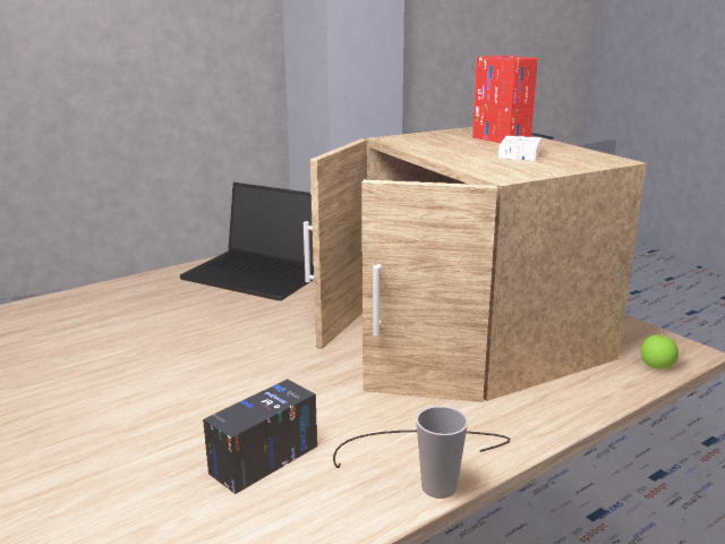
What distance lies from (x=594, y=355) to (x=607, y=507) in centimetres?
96.4

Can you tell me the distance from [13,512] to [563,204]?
37.57 inches

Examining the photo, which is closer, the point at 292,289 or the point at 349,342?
the point at 349,342

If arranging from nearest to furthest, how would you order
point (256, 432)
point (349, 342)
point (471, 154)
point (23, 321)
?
point (256, 432)
point (471, 154)
point (349, 342)
point (23, 321)

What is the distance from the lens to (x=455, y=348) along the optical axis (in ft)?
3.97

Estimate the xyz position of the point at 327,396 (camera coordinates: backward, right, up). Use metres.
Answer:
(-1.265, -0.062, -0.221)

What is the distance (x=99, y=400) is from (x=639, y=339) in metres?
1.06

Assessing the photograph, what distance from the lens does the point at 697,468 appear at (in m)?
2.26

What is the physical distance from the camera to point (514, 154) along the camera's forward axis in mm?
1277

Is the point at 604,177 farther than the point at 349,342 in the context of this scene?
No

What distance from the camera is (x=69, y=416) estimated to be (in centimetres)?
120.8

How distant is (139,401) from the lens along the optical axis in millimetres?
1251

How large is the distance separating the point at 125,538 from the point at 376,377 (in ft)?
1.63

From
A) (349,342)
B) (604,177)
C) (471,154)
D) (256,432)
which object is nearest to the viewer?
(256,432)

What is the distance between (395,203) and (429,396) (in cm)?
35.6

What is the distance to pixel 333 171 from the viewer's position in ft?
4.43

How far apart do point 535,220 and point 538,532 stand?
1.19 metres

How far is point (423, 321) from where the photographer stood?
3.950 ft

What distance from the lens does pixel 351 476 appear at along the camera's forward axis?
3.460 ft

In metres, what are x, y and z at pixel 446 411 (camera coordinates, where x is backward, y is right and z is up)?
(-1.020, 0.122, -0.201)

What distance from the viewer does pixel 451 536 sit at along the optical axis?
6.513 ft

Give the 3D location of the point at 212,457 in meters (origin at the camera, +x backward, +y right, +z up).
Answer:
(-1.036, -0.219, -0.271)

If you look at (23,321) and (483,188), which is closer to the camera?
(483,188)
